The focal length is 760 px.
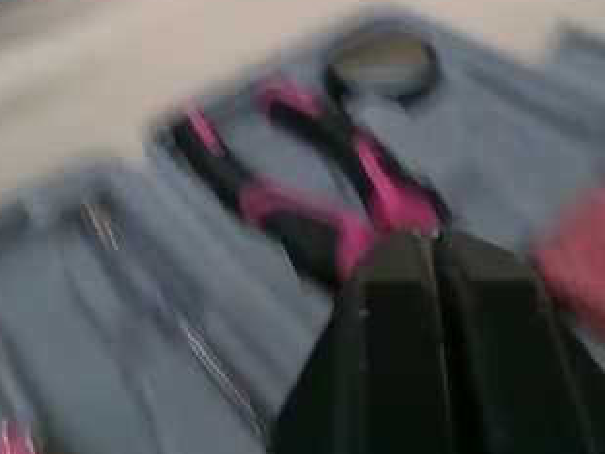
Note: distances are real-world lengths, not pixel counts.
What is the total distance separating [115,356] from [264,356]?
0.044 metres

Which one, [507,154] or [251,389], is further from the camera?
[507,154]

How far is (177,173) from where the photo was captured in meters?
0.253

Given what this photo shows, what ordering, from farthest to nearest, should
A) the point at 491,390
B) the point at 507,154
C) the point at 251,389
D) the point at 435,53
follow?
the point at 435,53 > the point at 507,154 > the point at 251,389 > the point at 491,390

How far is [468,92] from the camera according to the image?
26.1 centimetres

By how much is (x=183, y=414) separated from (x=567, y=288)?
3.87 inches

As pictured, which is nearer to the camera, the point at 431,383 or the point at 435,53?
the point at 431,383

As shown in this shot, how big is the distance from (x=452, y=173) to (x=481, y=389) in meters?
0.171

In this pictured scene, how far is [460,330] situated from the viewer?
73mm

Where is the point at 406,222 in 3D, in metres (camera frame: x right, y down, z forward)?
(0.029, -0.002, 0.211)

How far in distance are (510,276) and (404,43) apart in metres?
0.227

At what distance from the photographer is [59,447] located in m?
0.188

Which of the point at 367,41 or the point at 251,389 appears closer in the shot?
the point at 251,389

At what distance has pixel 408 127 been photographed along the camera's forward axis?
254mm

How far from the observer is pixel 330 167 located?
9.47 inches

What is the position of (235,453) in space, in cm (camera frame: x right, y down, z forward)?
(-1.5, 5.1, 17.5)

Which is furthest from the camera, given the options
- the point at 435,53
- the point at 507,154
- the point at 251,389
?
the point at 435,53

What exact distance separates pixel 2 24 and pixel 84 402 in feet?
0.916

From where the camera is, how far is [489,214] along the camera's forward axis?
213mm

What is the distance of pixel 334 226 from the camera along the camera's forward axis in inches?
8.34

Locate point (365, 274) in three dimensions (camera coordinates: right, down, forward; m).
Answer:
(0.007, 0.005, 0.080)

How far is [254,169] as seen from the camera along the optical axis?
0.247m

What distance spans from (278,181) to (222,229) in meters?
0.026
